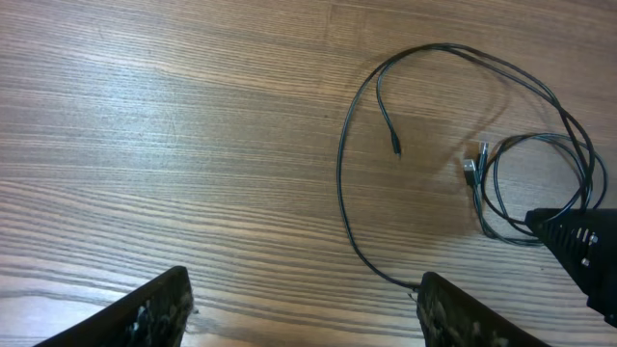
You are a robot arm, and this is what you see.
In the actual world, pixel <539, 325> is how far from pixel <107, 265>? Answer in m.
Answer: That's roughly 0.482 meters.
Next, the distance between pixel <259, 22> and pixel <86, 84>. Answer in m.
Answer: approx 0.180 meters
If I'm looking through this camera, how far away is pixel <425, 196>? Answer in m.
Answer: The camera is 0.341 meters from pixel <425, 196>.
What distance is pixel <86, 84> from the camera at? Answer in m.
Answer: Roughly 0.301 meters from the viewpoint.
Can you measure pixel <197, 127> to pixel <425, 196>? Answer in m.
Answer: About 0.251 meters apart.
